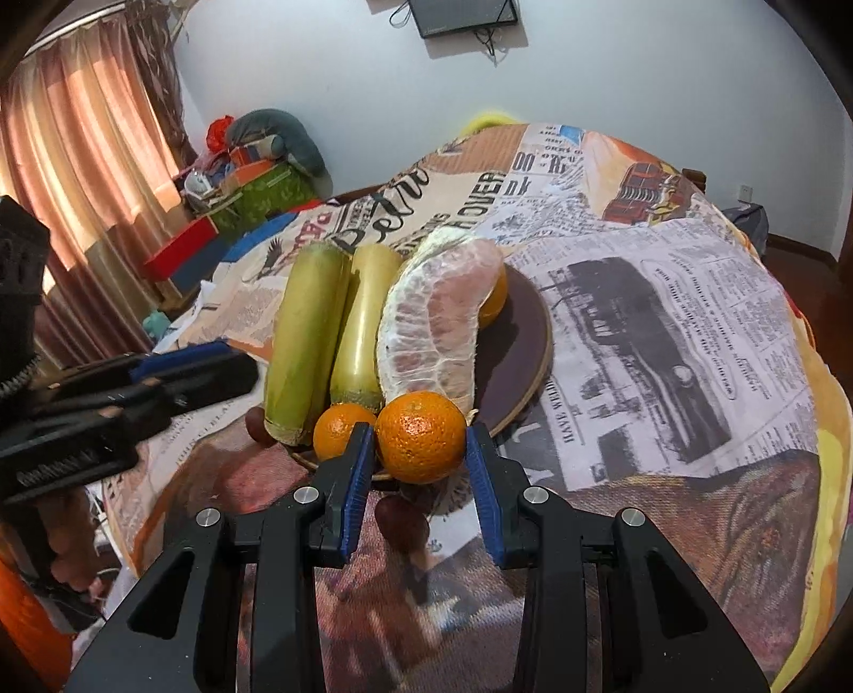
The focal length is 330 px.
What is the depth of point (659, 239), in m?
0.236
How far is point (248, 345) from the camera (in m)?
0.269
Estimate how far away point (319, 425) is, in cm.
14.6
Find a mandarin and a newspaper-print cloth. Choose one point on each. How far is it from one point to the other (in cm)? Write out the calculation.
Mandarin: pixel (422, 437), depth ~ 11.2 cm
Newspaper-print cloth: pixel (666, 331), depth ~ 16.8 cm
Offset across the image ~ 16.4 cm
Depth offset = 16.8 - 11.2 = 5.6 cm
Straight-line distance = sqrt(offset across the image**2 + depth offset**2) = sqrt(16.4**2 + 5.6**2) = 17.3 cm
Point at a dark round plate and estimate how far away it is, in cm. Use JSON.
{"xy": [524, 362], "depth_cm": 17.0}
